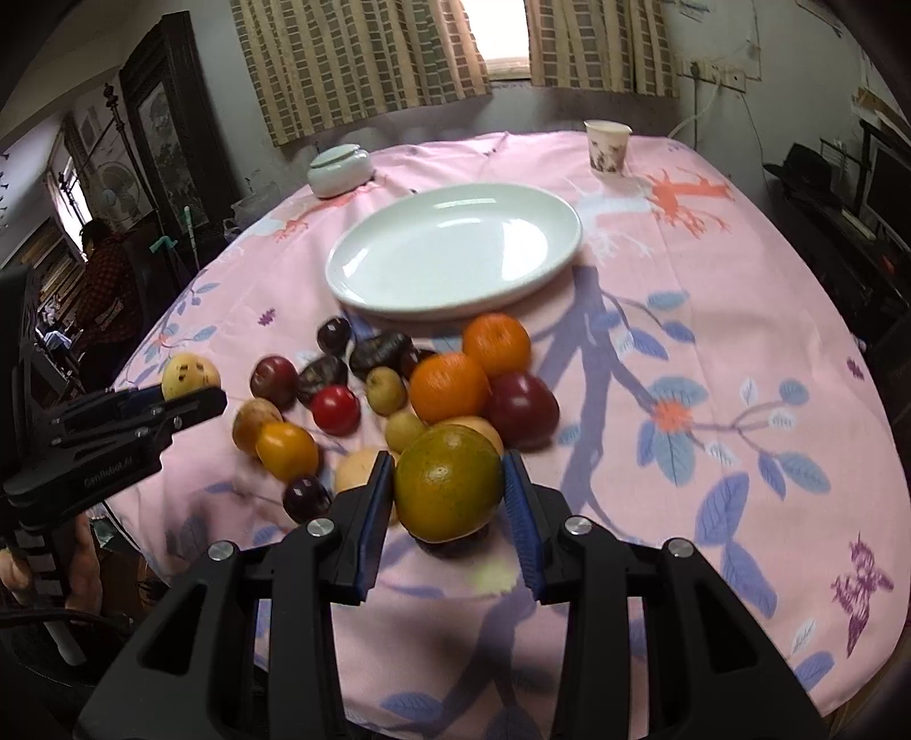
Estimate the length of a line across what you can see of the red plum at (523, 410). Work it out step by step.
Real span ~ 4.6 cm
Opposite edges: (498, 376), (547, 443)
Span in pixels = sqrt((547 - 498)**2 + (443 - 376)**2) = 83 px
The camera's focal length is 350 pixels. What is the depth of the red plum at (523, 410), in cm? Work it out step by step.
Depth = focal length * real span / span in pixels = 350 * 4.6 / 83 = 19.4 cm
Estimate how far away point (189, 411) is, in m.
0.144
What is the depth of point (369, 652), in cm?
11.8
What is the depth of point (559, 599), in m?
0.062
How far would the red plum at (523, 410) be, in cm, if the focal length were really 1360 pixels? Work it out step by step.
Depth = focal length * real span / span in pixels = 1360 * 4.6 / 83 = 75.4 cm
